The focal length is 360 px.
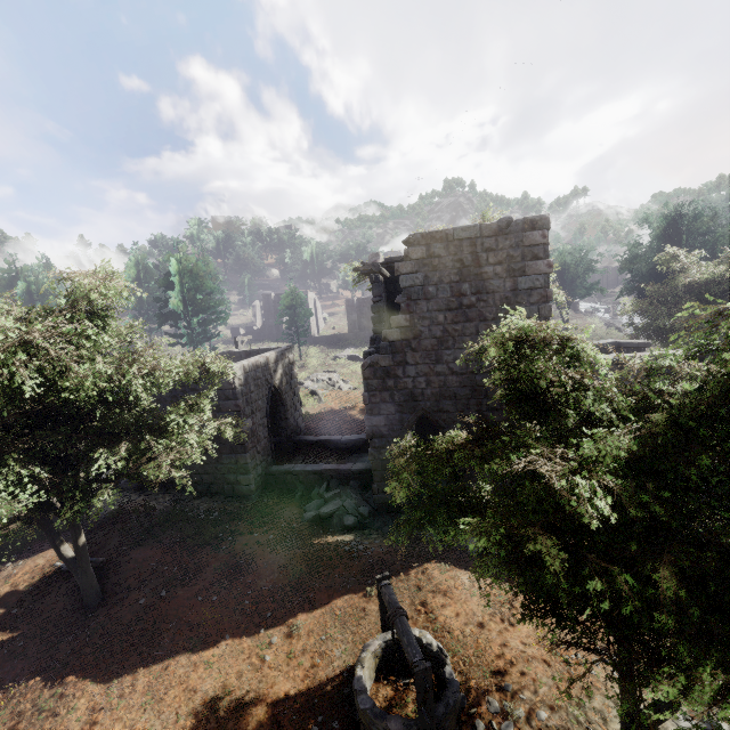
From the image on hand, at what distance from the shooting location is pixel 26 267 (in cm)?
3862

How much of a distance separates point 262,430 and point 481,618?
1018cm

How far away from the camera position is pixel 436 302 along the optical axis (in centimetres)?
1155

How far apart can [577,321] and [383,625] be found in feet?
154

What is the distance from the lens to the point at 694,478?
4.05 metres

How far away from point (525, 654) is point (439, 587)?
230 centimetres

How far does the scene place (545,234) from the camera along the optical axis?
10602 millimetres

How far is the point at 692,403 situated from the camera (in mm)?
3938

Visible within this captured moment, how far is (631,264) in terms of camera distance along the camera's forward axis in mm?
32281

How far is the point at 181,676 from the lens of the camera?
757 cm

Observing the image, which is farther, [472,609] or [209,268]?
[209,268]

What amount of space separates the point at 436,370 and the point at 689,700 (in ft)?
31.0

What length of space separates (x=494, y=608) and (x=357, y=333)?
132 ft

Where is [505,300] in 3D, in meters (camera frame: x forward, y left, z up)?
(11.16, -4.31, 1.97)

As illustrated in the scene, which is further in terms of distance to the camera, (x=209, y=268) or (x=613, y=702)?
(x=209, y=268)

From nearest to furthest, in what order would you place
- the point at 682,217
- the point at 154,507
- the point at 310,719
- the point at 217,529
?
the point at 310,719 < the point at 217,529 < the point at 154,507 < the point at 682,217

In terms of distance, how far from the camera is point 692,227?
27703 millimetres

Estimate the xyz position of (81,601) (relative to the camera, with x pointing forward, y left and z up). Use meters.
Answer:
(9.54, 7.41, -6.19)

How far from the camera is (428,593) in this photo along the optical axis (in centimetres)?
922

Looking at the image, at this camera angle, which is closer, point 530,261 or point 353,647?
point 353,647

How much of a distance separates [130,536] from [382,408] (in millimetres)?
9099

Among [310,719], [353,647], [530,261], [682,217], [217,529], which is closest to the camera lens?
[310,719]

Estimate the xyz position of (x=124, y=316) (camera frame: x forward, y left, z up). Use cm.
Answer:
(6900, 4539, 916)
